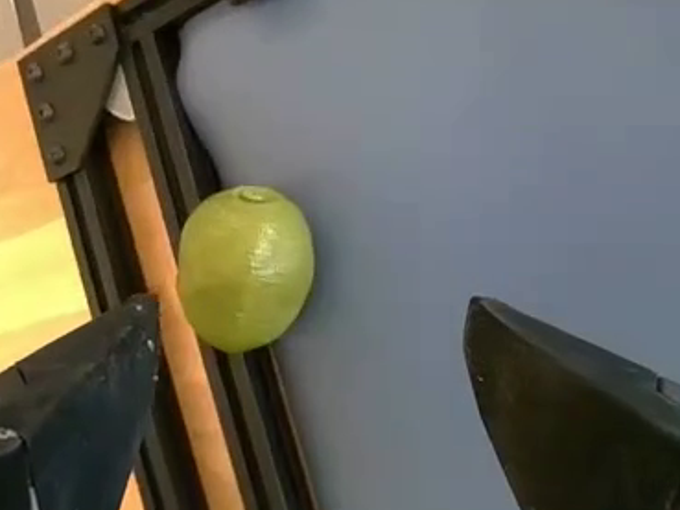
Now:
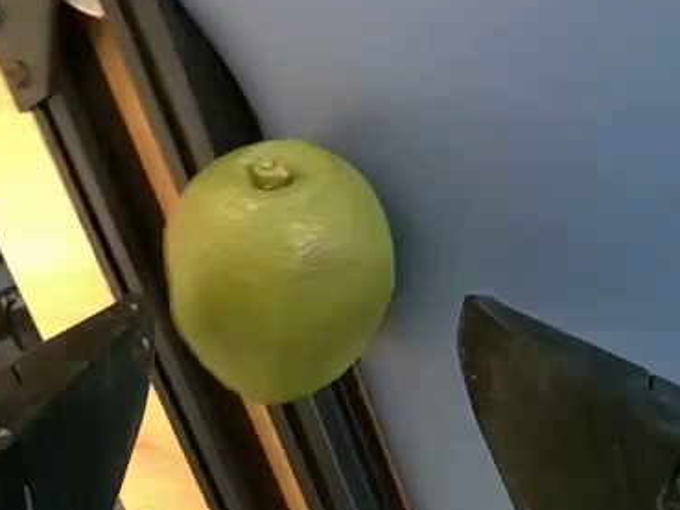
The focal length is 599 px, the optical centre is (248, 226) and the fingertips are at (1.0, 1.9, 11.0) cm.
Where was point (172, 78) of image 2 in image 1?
[177, 157]
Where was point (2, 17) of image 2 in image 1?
[54, 116]
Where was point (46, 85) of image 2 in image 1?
[78, 162]
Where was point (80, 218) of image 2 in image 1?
[77, 261]
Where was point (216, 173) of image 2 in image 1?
[211, 203]
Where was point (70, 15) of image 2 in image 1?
[105, 120]
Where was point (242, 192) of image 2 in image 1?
[228, 211]
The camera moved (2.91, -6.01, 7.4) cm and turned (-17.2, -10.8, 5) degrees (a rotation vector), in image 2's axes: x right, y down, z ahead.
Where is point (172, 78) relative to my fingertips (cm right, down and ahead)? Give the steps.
Same point in image 1: (177, 157)
Lens distortion: small
Corrected for the turn = (177, 157) rotated by (17.2, 10.8, -5) degrees = (275, -35)
Shift in y = -35 - 78 = -113 px
Pixels from centre = -35 - 226 = -261 px
Depth = (focal length × move down - pixels from centre × move ahead) / shift = (599 × (-6.01) - (-261) × 7.4) / (-113) = (-3599.99 - (-1931.4)) / (-113) = -1668.59 / (-113) = 14.8 cm
Right of the camera = (x - centre x) × depth / focal length = (172 - 248) × 14.8 / 599 = -1.9 cm
Down from the camera = (y - centre y) × depth / focal length = (78 - 226) × 14.8 / 599 = -3.7 cm
From the fingertips = (right, down, depth) - fingertips = (-1.9, -3.7, 14.8) - (1.0, 1.9, 11.0) = (-2.9, -5.6, 3.8) cm
Between the fingers? no
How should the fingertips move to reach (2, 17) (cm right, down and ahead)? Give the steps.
Same point in image 1: (54, 116)
Lens distortion: small
Corrected for the turn = (54, 116) rotated by (17.2, 10.8, -5) degrees = (143, -63)
Shift in x = 143 - 2 = 141 px
Pixels from centre = 143 - 248 = -105 px
Depth = (focal length × move right - pixels from centre × move ahead) / shift = (599 × 2.91 - (-105) × 7.4) / 141 = (1743.09 - (-777)) / 141 = 2520.09 / 141 = 17.9 cm
Right of the camera = (x - centre x) × depth / focal length = (2 - 248) × 17.9 / 599 = -7.4 cm
Down from the camera = (y - centre y) × depth / focal length = (17 - 226) × 17.9 / 599 = -6.2 cm
From the fingertips = (right, down, depth) - fingertips = (-7.4, -6.2, 17.9) - (1.0, 1.9, 11.0) = (-8.4, -8.1, 6.9) cm
Between the fingers? no
